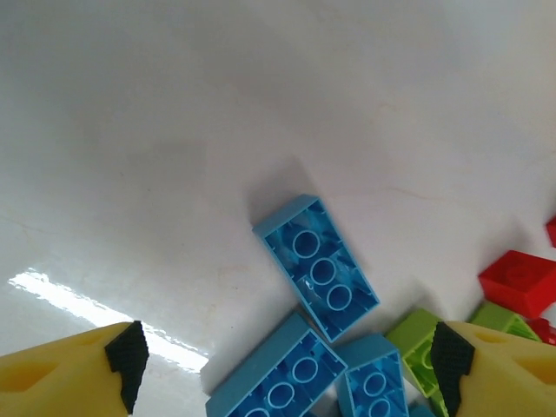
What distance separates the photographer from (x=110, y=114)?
5.55 inches

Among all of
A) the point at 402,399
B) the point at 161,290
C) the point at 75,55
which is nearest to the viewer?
the point at 75,55

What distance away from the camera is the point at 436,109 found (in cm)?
19.0

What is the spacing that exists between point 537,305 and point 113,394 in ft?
0.709

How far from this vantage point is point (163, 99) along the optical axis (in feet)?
0.481

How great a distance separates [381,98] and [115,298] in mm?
162

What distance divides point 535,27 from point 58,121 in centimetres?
26.3

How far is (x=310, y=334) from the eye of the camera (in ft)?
0.531

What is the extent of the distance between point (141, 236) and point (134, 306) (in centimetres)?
3.2

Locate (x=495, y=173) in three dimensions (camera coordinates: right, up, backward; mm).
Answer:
(134, 21, -209)

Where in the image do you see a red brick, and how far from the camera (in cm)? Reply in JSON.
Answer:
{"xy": [521, 282], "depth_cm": 19.3}

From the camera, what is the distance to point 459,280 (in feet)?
0.692

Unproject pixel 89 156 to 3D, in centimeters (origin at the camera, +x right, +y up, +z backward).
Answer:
(-7.8, 2.1, -14.1)

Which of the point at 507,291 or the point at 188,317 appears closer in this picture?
the point at 188,317

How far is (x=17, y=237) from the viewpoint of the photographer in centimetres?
13.7

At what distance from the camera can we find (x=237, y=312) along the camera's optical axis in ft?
0.555

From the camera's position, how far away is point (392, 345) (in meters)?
0.178

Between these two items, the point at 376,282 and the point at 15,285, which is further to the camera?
the point at 376,282
